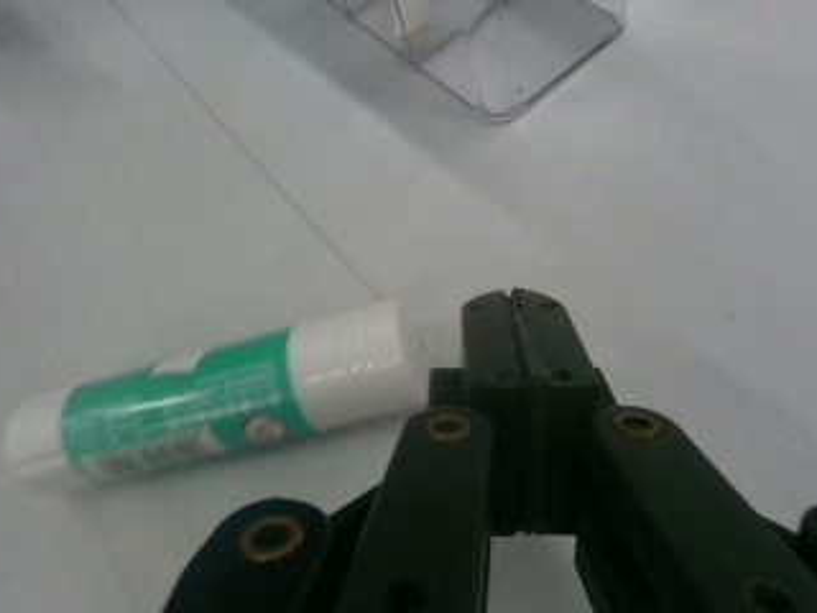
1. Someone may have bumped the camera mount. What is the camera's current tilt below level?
61 deg.
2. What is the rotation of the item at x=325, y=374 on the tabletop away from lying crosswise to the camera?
10 deg.
